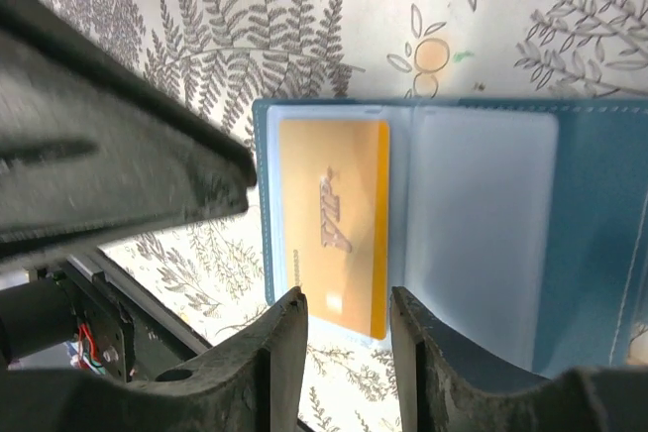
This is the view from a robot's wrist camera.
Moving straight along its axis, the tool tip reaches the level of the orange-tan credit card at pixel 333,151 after 5.0 centimetres.
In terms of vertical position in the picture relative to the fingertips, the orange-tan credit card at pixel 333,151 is further up.
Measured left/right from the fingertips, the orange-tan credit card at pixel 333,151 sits 0.6 centimetres to the left.
